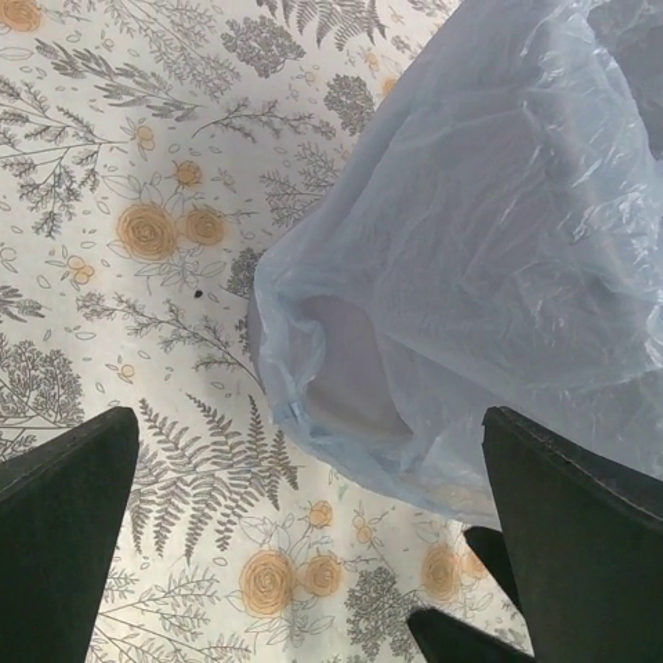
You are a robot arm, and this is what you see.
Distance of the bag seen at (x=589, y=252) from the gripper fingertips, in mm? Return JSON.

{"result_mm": 91}

